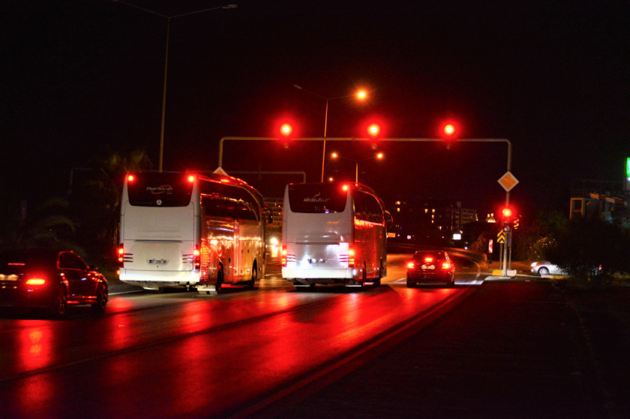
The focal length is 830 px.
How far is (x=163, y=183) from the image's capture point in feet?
85.1

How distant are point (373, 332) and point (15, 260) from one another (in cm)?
840

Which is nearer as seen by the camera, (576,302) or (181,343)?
(181,343)

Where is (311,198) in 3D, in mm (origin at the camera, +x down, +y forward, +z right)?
(-430, 31109, -125)

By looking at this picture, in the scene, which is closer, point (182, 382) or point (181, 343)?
point (182, 382)

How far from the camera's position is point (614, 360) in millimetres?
12516

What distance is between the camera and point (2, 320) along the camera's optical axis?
59.1 ft

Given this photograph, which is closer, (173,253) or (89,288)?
(89,288)

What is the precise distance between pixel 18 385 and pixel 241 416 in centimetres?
323

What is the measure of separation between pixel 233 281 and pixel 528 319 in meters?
12.9

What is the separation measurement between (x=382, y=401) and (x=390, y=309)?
45.1 ft

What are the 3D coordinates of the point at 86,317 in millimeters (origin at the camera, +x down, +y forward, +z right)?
(2448, 18734, -5155)

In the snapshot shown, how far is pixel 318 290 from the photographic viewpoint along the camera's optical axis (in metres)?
32.8

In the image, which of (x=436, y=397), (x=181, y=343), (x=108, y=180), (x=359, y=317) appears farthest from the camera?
(x=108, y=180)

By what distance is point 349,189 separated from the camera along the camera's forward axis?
102 ft

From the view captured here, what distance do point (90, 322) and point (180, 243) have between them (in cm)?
833

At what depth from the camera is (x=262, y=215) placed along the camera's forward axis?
113ft

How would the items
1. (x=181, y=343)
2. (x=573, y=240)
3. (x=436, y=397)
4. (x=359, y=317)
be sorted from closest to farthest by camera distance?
(x=436, y=397) → (x=181, y=343) → (x=359, y=317) → (x=573, y=240)

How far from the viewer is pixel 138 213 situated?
1027 inches

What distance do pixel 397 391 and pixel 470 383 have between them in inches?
47.3

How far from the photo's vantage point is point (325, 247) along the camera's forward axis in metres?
31.0

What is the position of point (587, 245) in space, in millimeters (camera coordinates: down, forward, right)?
(1497, 34594, 11340)

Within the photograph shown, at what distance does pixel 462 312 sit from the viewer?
21.5m
